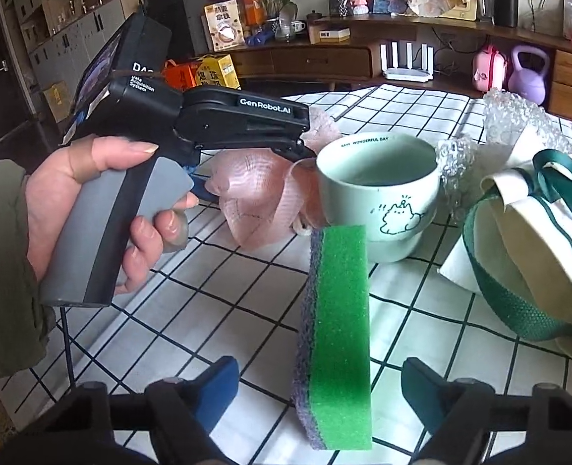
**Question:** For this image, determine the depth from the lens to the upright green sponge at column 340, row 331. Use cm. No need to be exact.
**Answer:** 15 cm

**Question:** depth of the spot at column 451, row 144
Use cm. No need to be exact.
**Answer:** 24 cm

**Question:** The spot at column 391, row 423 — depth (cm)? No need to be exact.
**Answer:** 17 cm

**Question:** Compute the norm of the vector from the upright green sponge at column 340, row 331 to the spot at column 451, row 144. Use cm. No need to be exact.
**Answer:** 17 cm

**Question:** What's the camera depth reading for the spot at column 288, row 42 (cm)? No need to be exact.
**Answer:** 185 cm

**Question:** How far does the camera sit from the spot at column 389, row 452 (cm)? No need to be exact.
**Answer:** 16 cm

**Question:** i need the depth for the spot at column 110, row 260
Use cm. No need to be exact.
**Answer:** 19 cm

